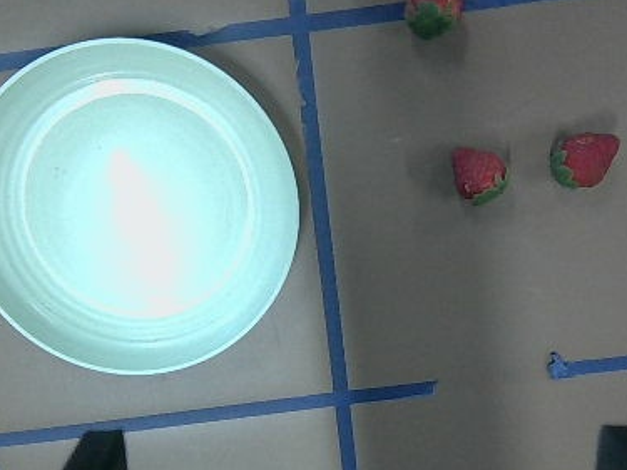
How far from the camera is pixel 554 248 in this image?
492 mm

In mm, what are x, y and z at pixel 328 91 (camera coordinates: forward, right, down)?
(464, 9, -85)

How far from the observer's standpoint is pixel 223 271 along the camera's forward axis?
18.81 inches

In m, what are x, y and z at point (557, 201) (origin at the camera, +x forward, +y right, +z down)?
(0.485, 0.150, -0.021)

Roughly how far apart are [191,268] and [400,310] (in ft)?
0.44

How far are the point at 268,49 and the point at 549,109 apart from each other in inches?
6.72

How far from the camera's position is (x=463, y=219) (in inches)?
19.12

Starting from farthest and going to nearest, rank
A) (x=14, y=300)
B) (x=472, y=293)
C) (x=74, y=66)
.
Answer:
(x=472, y=293) → (x=14, y=300) → (x=74, y=66)

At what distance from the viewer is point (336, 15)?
45.3cm

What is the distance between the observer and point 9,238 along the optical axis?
464mm

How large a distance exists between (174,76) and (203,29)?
33 millimetres

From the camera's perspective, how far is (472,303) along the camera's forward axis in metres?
0.50

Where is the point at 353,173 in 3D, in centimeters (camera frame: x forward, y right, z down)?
(47.6, 2.4, -3.7)

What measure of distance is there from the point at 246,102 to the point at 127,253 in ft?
0.39

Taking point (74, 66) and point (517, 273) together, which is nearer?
point (74, 66)

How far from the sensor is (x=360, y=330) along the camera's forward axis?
500 millimetres

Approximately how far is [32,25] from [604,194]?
0.35m

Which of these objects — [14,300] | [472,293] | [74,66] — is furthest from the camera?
[472,293]

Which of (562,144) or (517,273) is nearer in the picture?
(562,144)

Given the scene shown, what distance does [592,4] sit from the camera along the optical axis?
457 mm

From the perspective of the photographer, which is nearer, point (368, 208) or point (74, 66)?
point (74, 66)

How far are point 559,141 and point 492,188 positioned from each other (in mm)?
59

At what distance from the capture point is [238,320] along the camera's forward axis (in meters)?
0.47
